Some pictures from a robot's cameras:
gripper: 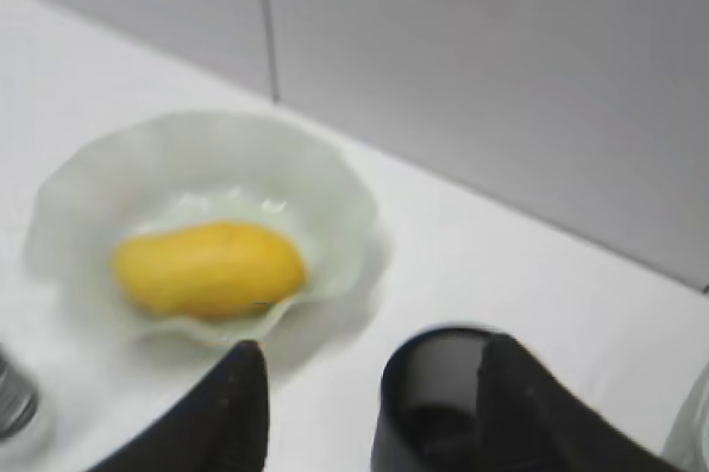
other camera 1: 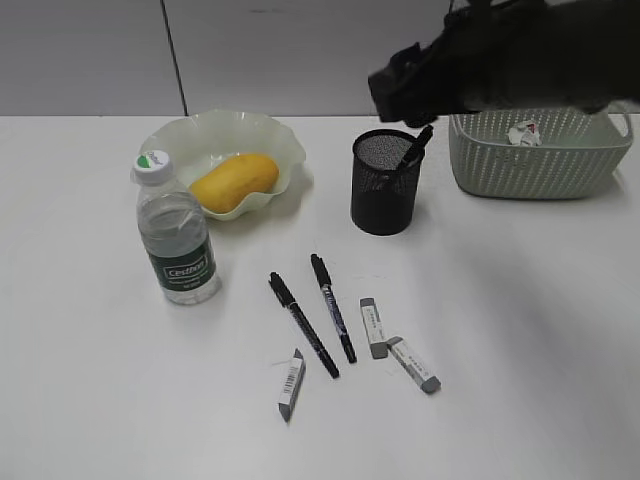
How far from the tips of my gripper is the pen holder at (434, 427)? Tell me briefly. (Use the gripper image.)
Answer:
20.9 cm.
